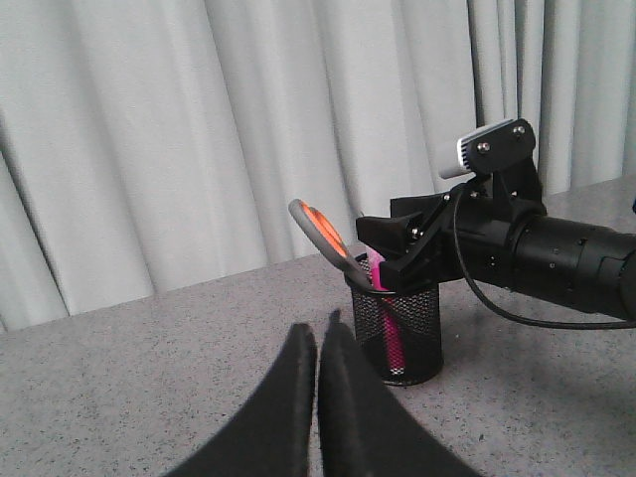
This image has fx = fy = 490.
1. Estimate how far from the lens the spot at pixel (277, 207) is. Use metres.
Estimated at 0.700 metres.
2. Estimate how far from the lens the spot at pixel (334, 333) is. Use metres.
Estimated at 0.106 metres.
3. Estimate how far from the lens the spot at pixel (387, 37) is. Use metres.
Estimated at 0.645 metres.
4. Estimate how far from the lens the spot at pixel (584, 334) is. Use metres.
Estimated at 0.475 metres.
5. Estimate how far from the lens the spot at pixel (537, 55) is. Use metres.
Estimated at 0.770 metres.
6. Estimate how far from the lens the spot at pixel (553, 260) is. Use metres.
Estimated at 0.301 metres.
